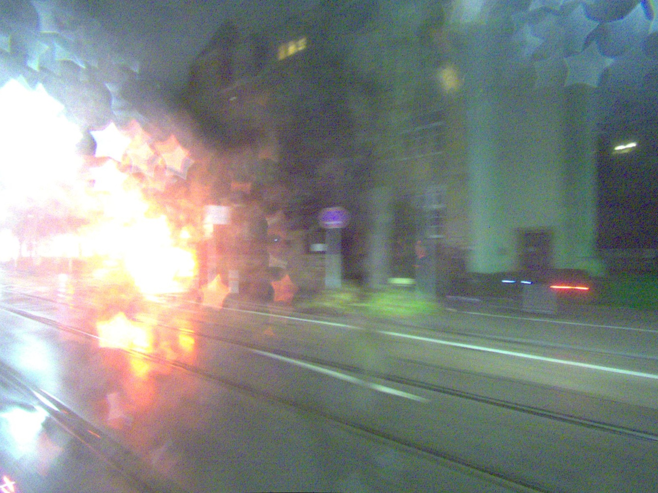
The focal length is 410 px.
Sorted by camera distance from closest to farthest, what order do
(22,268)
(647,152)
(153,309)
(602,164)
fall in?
(153,309) → (647,152) → (602,164) → (22,268)

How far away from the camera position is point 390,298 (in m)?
10.5

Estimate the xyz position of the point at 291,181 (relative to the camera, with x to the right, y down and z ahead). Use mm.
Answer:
(-1465, -2409, 15632)

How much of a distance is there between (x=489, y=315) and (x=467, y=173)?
1081cm

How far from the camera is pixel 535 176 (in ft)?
76.3

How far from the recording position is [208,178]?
32349 millimetres

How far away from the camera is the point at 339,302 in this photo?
37.4 ft

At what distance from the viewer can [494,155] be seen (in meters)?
22.8

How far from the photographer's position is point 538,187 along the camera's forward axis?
2311 cm

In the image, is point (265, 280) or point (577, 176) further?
point (577, 176)

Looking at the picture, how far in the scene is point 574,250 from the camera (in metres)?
24.4

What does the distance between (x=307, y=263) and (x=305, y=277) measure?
0.58 meters

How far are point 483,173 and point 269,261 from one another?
11521 mm

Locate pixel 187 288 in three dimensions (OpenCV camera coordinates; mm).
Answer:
(-4404, 1273, 12446)

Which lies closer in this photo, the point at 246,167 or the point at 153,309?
the point at 153,309

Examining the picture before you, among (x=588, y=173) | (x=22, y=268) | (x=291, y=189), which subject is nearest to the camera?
(x=291, y=189)

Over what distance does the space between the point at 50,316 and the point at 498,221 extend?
21146 mm

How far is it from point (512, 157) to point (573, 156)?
3.54 meters

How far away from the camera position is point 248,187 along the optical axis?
2907 centimetres

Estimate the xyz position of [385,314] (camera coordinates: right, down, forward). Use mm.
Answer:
(1344, 1612, 10120)

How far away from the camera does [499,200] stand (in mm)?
23211

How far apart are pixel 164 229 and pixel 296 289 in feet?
200

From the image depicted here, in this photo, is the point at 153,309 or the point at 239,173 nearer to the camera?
the point at 153,309
